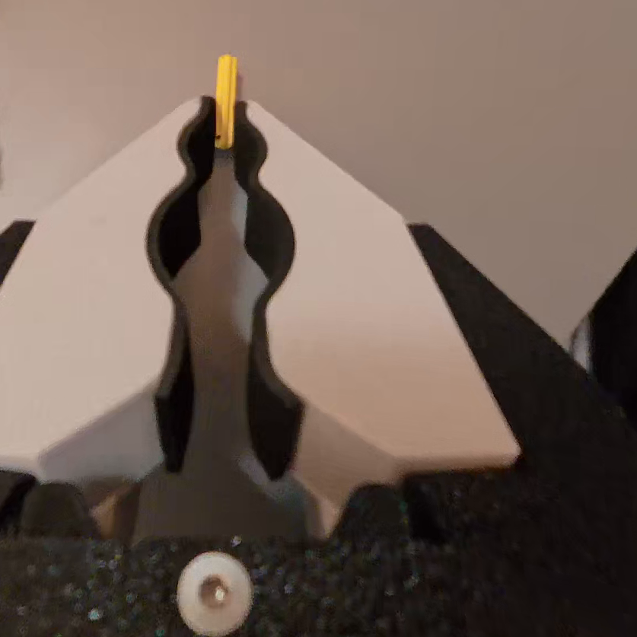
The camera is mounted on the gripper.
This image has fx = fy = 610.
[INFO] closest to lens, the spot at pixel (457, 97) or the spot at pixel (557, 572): the spot at pixel (557, 572)
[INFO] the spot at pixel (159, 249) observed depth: 92 millimetres
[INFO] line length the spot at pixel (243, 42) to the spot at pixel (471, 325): 104 millimetres
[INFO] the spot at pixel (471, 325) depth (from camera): 86 millimetres
